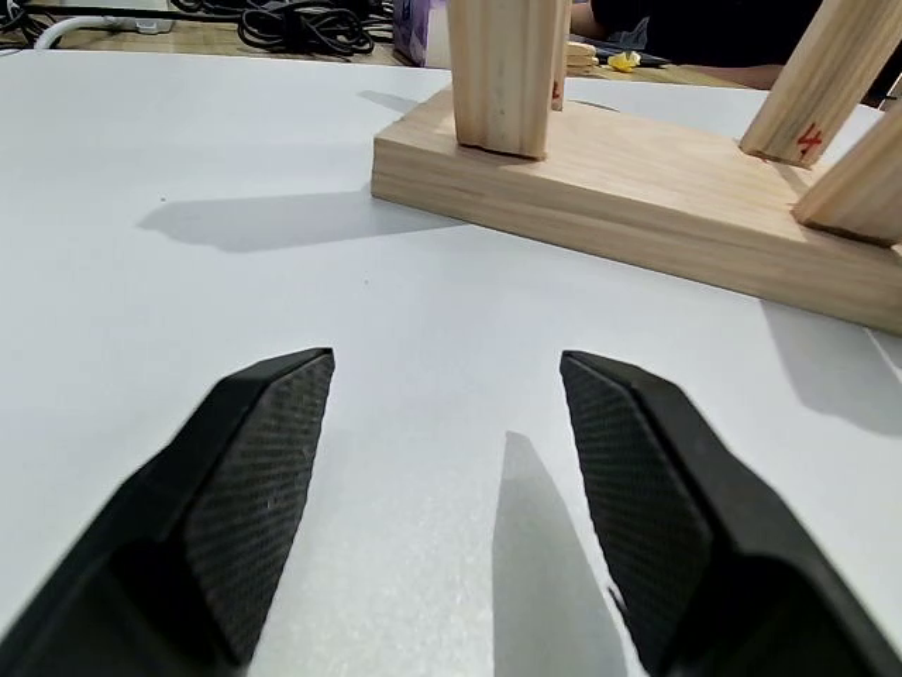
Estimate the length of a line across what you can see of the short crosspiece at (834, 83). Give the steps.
True size ≈ 4.4 cm
Edge pixels: (792, 58), (860, 98)
Apparent size = √((860 - 792)² + (98 - 58)²) = 79 px
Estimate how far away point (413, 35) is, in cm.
41.4
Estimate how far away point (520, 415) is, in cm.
11.8
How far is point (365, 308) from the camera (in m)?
0.140
